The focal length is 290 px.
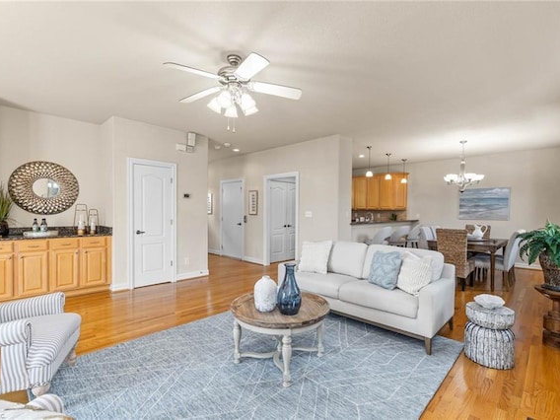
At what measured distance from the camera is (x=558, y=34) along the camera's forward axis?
7.10 ft

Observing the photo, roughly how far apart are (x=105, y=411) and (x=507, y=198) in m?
7.99

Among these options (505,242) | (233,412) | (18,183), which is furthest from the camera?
(505,242)

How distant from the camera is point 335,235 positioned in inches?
205

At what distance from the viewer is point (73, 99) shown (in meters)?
3.71

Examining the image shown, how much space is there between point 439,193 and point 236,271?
5.65m

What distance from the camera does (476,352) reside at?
239cm

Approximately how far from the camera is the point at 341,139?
527 cm

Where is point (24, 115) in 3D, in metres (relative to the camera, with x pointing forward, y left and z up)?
(4.27, 3.69, 1.36)

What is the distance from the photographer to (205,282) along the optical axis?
5.05 metres

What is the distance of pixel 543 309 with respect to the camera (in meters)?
3.65

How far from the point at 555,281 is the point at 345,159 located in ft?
11.3

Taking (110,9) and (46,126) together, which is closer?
(110,9)

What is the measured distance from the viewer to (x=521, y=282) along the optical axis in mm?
4986

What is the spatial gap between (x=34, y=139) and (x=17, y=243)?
5.19ft

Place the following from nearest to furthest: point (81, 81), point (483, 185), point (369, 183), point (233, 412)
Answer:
point (233, 412)
point (81, 81)
point (483, 185)
point (369, 183)

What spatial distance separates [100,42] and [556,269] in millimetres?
4531

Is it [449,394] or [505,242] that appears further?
[505,242]

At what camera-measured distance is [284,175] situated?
242 inches

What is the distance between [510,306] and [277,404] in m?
3.61

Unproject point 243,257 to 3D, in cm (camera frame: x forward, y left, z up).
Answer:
(713, 90, -117)

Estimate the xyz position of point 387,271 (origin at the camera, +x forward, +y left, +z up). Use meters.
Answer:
(2.92, -1.10, -0.62)

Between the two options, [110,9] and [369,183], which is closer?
[110,9]
